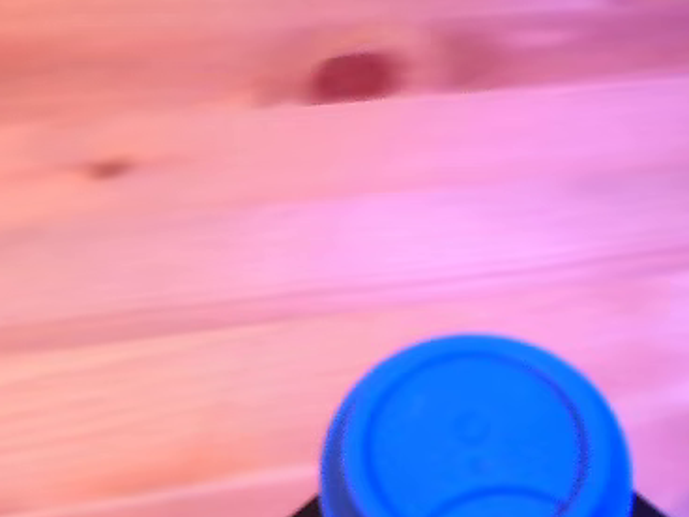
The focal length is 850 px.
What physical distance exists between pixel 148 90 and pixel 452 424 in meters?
0.24

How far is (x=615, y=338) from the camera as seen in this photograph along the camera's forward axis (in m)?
0.23

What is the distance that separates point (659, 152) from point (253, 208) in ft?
0.45

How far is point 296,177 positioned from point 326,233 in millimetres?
25

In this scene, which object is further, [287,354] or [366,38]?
[366,38]

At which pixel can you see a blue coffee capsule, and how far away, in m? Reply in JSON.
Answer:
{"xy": [474, 478], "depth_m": 0.083}

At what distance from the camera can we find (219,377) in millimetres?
229

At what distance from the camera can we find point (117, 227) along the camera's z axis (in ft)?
0.85

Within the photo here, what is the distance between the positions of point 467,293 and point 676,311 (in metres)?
0.06

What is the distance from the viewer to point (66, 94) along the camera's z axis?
29.6cm

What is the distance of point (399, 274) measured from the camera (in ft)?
0.82

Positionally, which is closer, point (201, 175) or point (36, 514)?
point (36, 514)

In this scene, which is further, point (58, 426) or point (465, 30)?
point (465, 30)

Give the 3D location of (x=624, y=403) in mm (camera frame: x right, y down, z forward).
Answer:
(75, 39, 223)

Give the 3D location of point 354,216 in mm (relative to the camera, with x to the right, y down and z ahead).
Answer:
(3, -13, 263)

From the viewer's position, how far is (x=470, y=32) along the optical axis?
12.56 inches

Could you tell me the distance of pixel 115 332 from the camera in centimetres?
23.8

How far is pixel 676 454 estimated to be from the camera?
0.21 m
